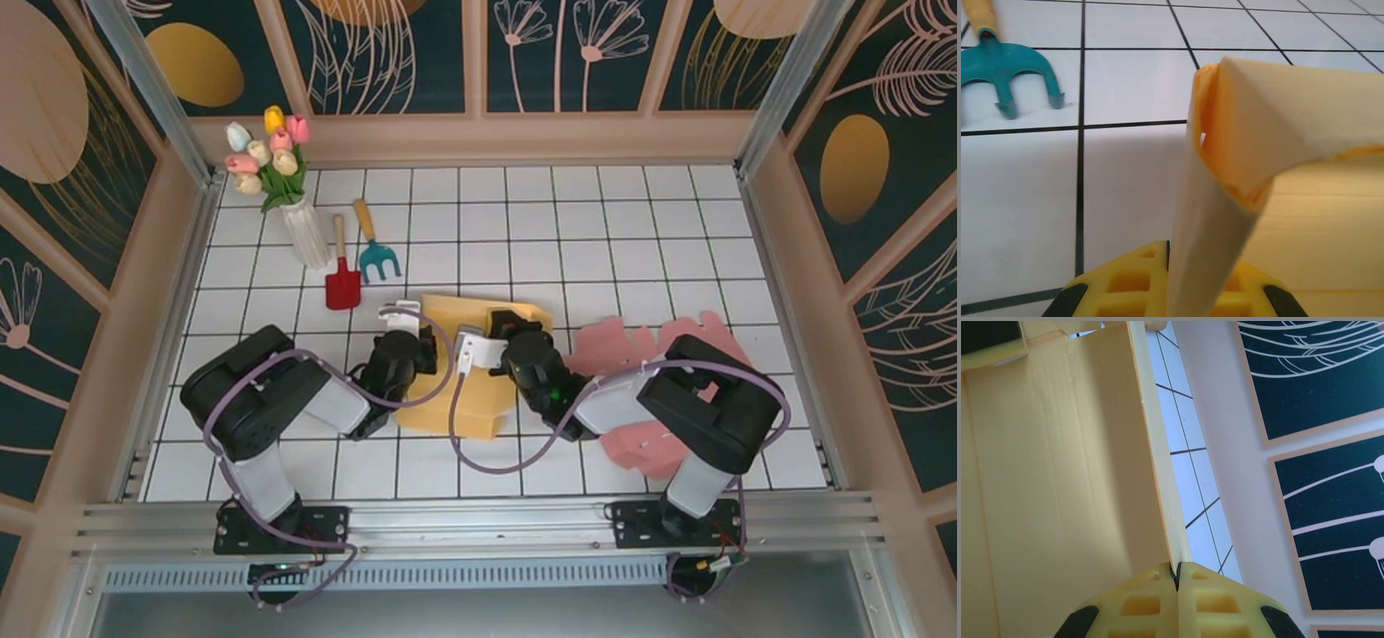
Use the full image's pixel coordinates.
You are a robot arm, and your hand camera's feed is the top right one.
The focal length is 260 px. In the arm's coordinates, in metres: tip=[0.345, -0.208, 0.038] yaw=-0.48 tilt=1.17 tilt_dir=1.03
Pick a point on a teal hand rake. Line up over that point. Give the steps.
Teal hand rake: at (1014, 70)
Where the gripper would land: (1164, 281)
Gap right in the image ~ -0.117 m
Gap up in the image ~ 0.142 m
Image right, in the arm's axes = (cos(yaw), sin(yaw)) = (cos(-0.48), sin(-0.48)) = (0.887, -0.462)
Image up, in the arm's axes = (-sin(yaw), cos(yaw)) = (0.462, 0.887)
Move = gap right * image right + gap up * image up = -0.117 * (0.887, -0.462) + 0.142 * (0.462, 0.887) = (-0.038, 0.180) m
Goal = tip + move = (0.345, -0.208) + (-0.038, 0.180) = (0.307, -0.028) m
Distance to move = sqrt((-0.038)**2 + 0.180**2) = 0.184 m
Lined up before moving (within 0.02 m)? 0.184 >= 0.02, so no
